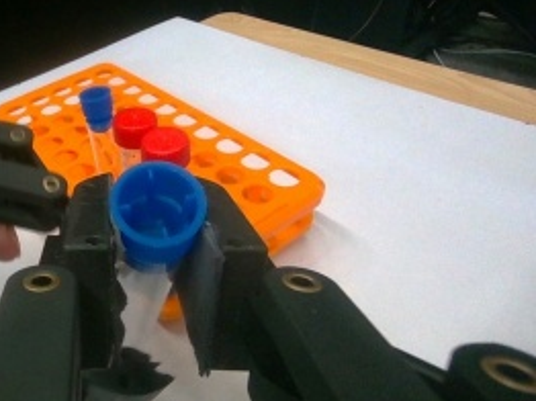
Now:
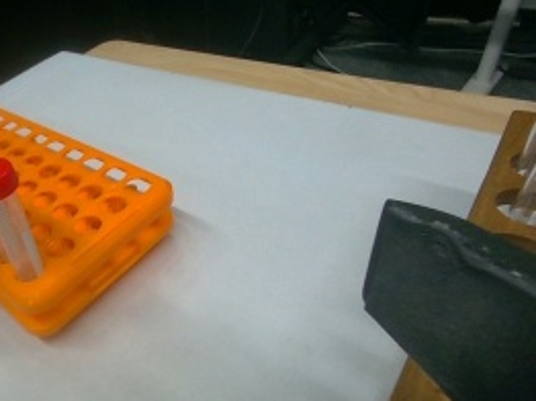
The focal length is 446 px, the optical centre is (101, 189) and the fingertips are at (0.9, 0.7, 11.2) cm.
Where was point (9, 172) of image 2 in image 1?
[184, 147]
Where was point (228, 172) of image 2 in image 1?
[371, 177]
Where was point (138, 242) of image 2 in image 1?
[276, 238]
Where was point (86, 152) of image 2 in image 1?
[223, 132]
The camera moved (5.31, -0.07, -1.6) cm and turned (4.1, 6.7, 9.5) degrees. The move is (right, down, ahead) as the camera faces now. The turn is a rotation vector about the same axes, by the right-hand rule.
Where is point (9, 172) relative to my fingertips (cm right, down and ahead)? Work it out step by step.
Same point in image 1: (184, 147)
Lens distortion: small
Without the rotation = (184, 147) rotated by (-4.1, -6.7, -9.5) degrees = (126, 171)
Shift in x = 126 - 9 = 117 px
Pixels from centre = 126 - 101 = 25 px
Depth = (focal length * move right - pixels from centre * move ahead) / shift = (446 * 5.31 - 25 * (-1.6)) / 117 = (2368.26 - (-40)) / 117 = 2408.26 / 117 = 20.6 cm
Right of the camera = (x - centre x) * depth / focal length = (9 - 101) * 20.6 / 446 = -4.2 cm
Down from the camera = (y - centre y) * depth / focal length = (172 - 189) * 20.6 / 446 = -0.8 cm
Offset = (right, down, depth) - fingertips = (-4.2, -0.8, 20.6) - (0.9, 0.7, 11.2) = (-5.1, -1.5, 9.4) cm
Would closing now pinch that exact spot? no
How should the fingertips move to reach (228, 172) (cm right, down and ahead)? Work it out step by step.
Same point in image 1: (371, 177)
Lens distortion: small
Without the rotation = (371, 177) rotated by (-4.1, -6.7, -9.5) degrees = (301, 171)
Shift in x = 301 - 228 = 73 px
Pixels from centre = 301 - 101 = 200 px
Depth = (focal length * move right - pixels from centre * move ahead) / shift = (446 * 5.31 - 200 * (-1.6)) / 73 = (2368.26 - (-320)) / 73 = 2688.26 / 73 = 36.8 cm
Right of the camera = (x - centre x) * depth / focal length = (228 - 101) * 36.8 / 446 = 10.5 cm
Down from the camera = (y - centre y) * depth / focal length = (172 - 189) * 36.8 / 446 = -1.4 cm
Offset = (right, down, depth) - fingertips = (10.5, -1.4, 36.8) - (0.9, 0.7, 11.2) = (9.6, -2.1, 25.6) cm
Would closing now pinch that exact spot? no
